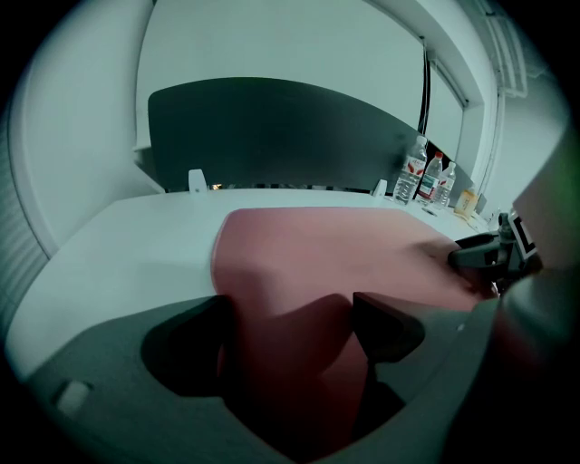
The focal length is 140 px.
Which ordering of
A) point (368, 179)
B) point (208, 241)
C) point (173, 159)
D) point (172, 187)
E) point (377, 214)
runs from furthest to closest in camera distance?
point (368, 179)
point (172, 187)
point (173, 159)
point (377, 214)
point (208, 241)

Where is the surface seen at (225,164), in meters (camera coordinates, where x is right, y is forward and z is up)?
(-0.147, 0.281, 0.153)

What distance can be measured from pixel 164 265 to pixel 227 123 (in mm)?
287

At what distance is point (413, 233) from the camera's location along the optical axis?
223 mm

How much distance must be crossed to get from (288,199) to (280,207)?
43 mm

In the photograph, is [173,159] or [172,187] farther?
[172,187]

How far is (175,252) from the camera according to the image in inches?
5.52

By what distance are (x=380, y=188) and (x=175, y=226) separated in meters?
0.535

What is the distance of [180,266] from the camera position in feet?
0.410

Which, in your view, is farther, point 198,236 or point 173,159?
point 173,159

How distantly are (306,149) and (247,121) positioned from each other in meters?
0.146

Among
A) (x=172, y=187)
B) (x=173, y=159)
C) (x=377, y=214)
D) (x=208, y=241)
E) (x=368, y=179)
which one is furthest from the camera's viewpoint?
(x=368, y=179)

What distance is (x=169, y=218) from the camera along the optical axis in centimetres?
19.7

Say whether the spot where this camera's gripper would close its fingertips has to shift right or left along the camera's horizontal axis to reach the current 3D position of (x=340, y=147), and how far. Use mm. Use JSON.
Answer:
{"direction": "right", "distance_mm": 121}

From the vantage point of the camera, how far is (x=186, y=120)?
0.659 ft

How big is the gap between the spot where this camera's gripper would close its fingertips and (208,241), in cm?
13.1

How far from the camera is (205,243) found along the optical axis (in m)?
0.160

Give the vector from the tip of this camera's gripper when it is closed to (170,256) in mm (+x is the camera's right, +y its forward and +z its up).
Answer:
(-151, 24, 22)

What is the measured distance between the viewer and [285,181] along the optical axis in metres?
0.337

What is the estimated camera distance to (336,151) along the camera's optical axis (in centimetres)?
31.0

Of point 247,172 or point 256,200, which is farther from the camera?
point 247,172

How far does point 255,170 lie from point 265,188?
52mm

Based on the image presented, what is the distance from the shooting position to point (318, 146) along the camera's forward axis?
29.5 cm

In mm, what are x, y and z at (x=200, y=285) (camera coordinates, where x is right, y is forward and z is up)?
(-84, 113, -52)

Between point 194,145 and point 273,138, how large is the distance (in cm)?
17.7

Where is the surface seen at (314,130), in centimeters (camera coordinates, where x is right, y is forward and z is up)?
(5.7, 27.2, 23.1)
